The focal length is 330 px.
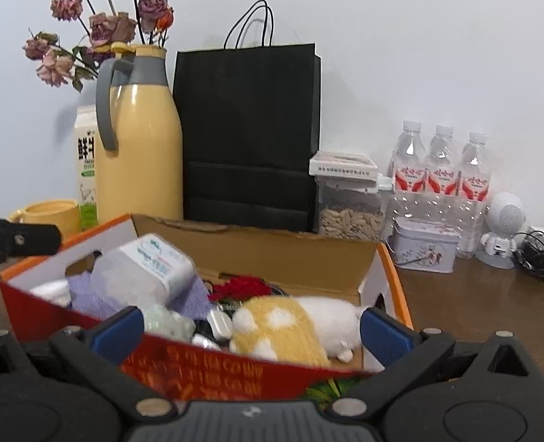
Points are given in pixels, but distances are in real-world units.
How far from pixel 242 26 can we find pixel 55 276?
0.555m

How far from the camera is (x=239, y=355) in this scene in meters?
0.171

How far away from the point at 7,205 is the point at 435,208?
4.053ft

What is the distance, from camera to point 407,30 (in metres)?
0.508

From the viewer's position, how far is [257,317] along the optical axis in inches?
9.29

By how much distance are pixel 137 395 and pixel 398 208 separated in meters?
0.551

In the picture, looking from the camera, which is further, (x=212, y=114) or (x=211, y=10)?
(x=211, y=10)

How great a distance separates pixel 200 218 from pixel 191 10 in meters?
0.444

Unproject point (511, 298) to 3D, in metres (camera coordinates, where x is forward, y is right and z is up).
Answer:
(0.386, 0.354, -0.109)

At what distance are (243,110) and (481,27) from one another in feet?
1.625

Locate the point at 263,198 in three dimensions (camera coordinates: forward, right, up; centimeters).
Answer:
(53.4, -1.4, 3.6)

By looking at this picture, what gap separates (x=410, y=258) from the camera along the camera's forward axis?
0.476 metres

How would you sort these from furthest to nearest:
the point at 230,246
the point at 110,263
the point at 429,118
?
the point at 429,118 → the point at 230,246 → the point at 110,263

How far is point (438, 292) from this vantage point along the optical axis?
1.336 feet

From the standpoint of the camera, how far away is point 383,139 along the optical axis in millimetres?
578

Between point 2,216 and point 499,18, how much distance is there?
59.97 inches

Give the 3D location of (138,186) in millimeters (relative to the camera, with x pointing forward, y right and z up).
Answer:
(432, -183, 49)

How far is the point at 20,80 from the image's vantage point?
740 millimetres

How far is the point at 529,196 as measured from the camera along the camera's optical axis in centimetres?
52.2

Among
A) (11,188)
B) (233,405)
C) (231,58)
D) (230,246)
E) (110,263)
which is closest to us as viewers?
(233,405)

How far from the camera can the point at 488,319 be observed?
0.334 m

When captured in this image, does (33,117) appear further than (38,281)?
Yes

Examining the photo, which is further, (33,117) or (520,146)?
(33,117)
